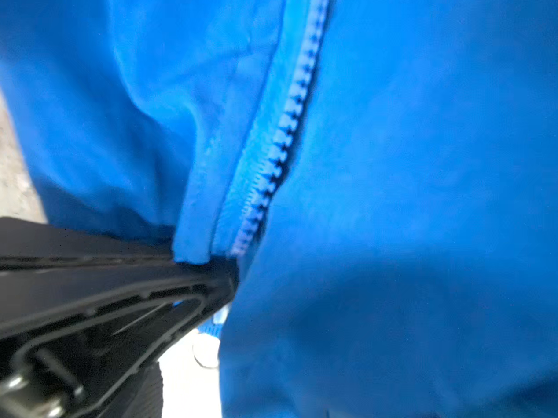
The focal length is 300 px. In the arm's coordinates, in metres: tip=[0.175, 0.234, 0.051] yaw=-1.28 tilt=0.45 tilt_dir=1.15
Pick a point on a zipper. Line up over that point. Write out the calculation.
Zipper: pixel (286, 130)
Spot straight below the gripper: (294, 317)
Offset right in the image ≈ 0.009 m, after correcting for the viewing angle (in raw pixels, the point is left of the landing spot)
Offset up in the image ≈ 0.071 m
Image right, in the arm's axes = (cos(yaw), sin(yaw)) = (cos(-1.28), sin(-1.28)) = (0.287, -0.958)
Image up, in the arm's axes = (-sin(yaw), cos(yaw)) = (0.958, 0.287)
Move = offset right * image right + offset up * image up = 0.009 * (0.287, -0.958) + 0.071 * (0.958, 0.287) = (0.071, 0.012) m
Target = tip + move = (0.175, 0.234) + (0.071, 0.012) = (0.246, 0.246) m
Length of the move = sqrt(0.071^2 + 0.012^2) = 0.072 m
Lined up before moving (within 0.02 m)? 0.072 >= 0.02, so no
